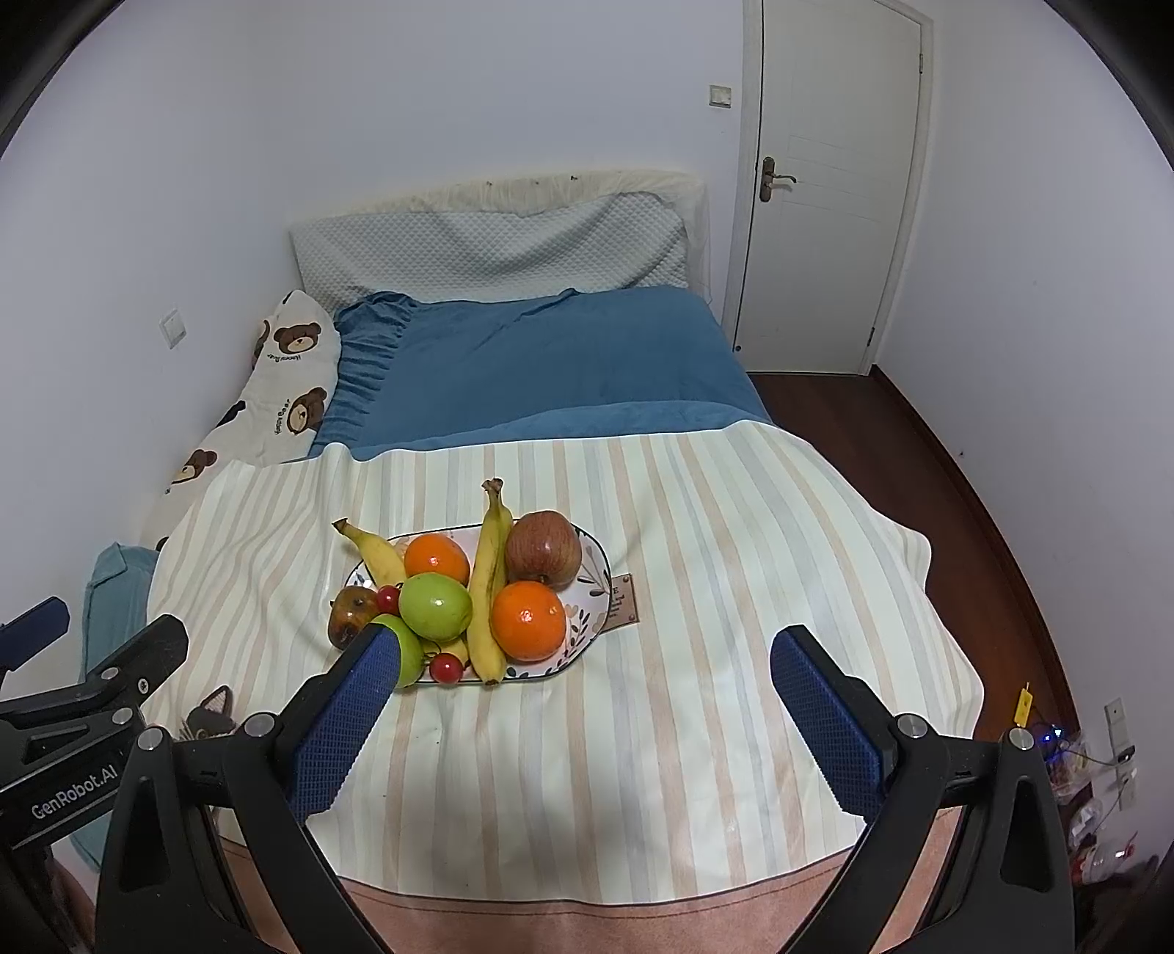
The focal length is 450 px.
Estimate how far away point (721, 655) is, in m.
0.325
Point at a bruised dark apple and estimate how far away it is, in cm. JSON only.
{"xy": [349, 613], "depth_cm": 35.0}
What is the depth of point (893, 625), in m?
0.298
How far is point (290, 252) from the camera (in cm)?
130.7
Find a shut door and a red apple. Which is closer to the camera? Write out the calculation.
Shut door: pixel (830, 184), depth ~ 130.2 cm
Red apple: pixel (544, 549), depth ~ 36.7 cm
Compare the depths: 36.7 < 130.2
Closer: red apple
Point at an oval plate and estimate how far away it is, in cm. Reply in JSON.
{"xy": [591, 621], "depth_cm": 37.3}
